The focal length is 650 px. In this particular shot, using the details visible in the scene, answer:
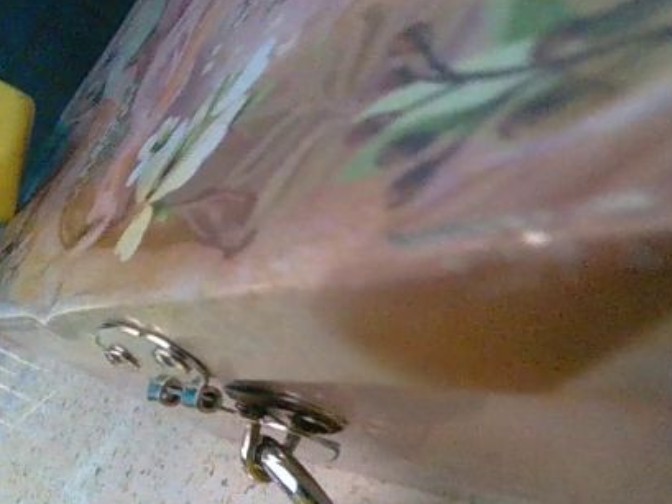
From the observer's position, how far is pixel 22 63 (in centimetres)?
61.1

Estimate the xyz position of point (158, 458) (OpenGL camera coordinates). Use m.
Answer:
(-0.062, -0.072, -0.217)

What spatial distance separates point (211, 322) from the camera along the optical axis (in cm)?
6.7

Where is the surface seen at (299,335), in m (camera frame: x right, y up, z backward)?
(-0.003, -0.008, -0.061)

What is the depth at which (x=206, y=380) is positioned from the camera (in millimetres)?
88

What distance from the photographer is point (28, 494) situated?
28.5 cm

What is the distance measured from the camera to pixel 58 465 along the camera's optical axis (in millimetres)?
279

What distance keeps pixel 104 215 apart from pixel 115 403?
0.631 ft

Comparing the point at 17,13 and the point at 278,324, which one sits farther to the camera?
the point at 17,13

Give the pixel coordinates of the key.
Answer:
[293,485]

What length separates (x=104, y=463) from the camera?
24.6cm

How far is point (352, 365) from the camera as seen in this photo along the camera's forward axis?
0.06 m

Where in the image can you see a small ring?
[280, 406]

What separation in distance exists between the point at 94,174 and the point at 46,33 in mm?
573

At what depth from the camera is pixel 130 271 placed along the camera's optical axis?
0.08 meters

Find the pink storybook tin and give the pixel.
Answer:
[490, 127]

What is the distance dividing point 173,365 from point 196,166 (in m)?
0.03

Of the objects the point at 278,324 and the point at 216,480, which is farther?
the point at 216,480

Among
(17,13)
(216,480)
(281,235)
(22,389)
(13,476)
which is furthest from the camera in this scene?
(17,13)

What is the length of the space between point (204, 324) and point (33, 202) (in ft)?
0.35
